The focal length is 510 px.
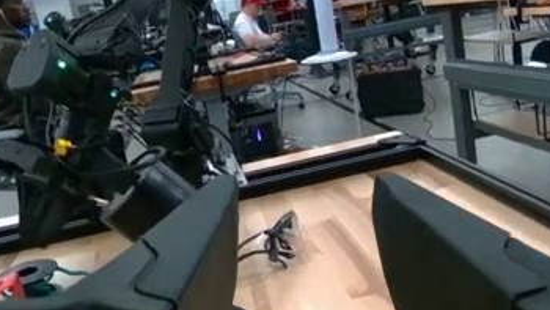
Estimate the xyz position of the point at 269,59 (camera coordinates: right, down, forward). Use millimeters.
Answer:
(-28, -446, 2324)

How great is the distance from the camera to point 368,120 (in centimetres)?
403.5

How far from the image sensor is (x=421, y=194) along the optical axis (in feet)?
0.304

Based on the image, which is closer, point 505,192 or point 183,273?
point 183,273

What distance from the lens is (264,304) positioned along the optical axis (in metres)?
0.496

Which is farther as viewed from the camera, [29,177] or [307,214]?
[307,214]

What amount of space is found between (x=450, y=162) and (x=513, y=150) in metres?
2.460

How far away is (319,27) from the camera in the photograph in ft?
10.860

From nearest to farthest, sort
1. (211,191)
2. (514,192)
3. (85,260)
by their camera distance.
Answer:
1. (211,191)
2. (514,192)
3. (85,260)

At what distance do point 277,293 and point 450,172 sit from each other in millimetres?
345

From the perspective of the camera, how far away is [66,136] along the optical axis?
569mm

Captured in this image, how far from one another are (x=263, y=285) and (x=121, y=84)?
0.975ft

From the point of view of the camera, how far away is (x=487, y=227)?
0.080 m

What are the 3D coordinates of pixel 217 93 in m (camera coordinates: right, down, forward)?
(-0.252, -0.270, 2.194)

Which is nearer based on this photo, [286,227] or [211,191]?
[211,191]

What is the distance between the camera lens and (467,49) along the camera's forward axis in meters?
2.113

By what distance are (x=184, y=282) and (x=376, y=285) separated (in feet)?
1.506

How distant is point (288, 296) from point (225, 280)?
1.416 ft

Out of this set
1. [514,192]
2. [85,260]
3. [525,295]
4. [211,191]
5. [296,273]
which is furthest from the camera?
[85,260]

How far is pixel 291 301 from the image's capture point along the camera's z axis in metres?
0.494

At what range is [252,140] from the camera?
9.045 feet

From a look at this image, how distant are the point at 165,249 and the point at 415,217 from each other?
0.132 feet

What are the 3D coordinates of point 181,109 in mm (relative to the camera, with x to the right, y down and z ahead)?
(-135, -66, 723)
